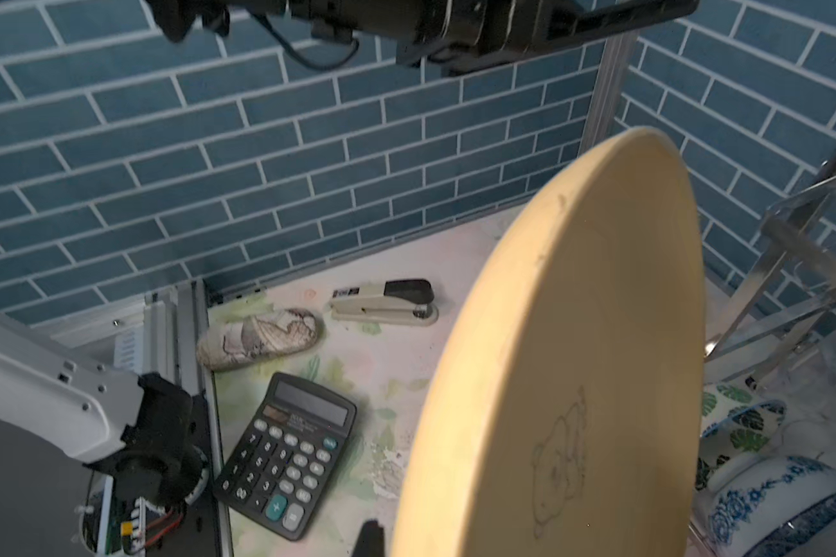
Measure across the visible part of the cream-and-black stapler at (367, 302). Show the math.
Real size: about 14.9 cm
Endpoints: (329, 302), (434, 302)
Size in pixels = 434 - 329 = 105 px
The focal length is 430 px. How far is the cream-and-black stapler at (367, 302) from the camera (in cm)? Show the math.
Distance = focal length * real size / size in pixels = 430 * 14.9 / 105 = 61.0 cm
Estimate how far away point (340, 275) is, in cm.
69.2
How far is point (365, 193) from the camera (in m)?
0.716
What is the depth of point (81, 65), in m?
0.468
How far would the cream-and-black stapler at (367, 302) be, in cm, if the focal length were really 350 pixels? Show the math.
Distance = focal length * real size / size in pixels = 350 * 14.9 / 105 = 49.7 cm
